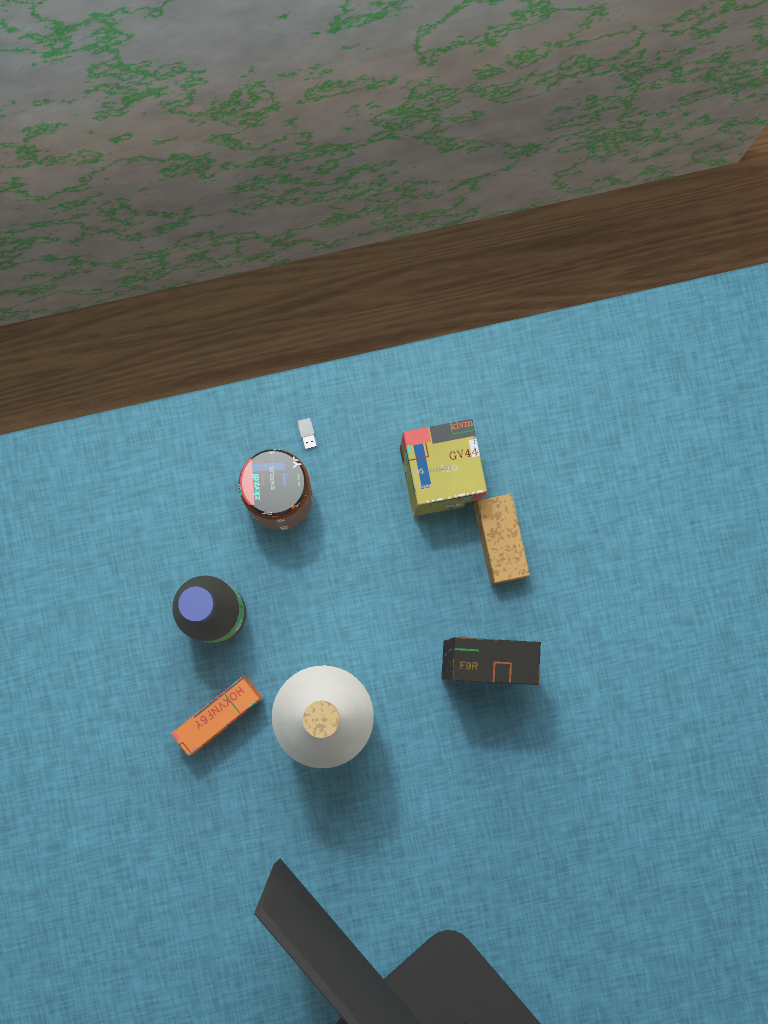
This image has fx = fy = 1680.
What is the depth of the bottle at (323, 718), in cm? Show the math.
Physical span ≈ 8.6 cm
Edge pixels: (323, 666), (323, 767)
Span in pixels = 767 − 666 = 101 px
Distance = focal length × physical span ÷ span in pixels = 1680 × 8.6 ÷ 101 = 143.0 cm
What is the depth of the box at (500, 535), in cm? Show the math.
Physical span ≈ 8.3 cm
Edge pixels: (492, 497), (510, 580)
Span in pixels = √((510 − 492)² + (580 − 497)²) = 85 px
Distance = focal length × physical span ÷ span in pixels = 1680 × 8.3 ÷ 85 = 164.0 cm
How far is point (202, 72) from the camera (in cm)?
162.4
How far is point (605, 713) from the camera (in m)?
1.69
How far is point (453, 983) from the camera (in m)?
1.65
